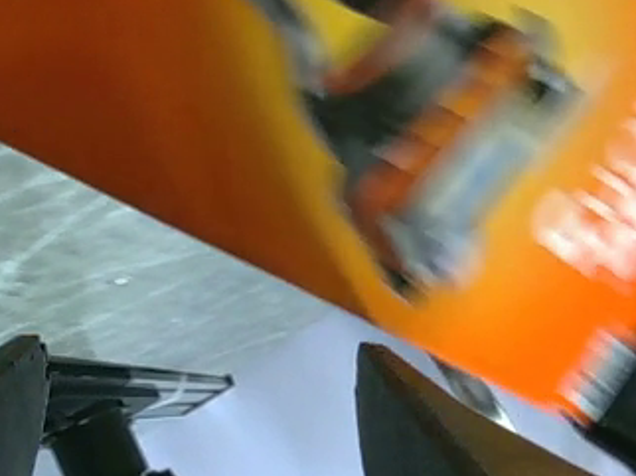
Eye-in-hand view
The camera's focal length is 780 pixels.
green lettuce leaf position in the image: not found
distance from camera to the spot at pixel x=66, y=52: 10.9 cm
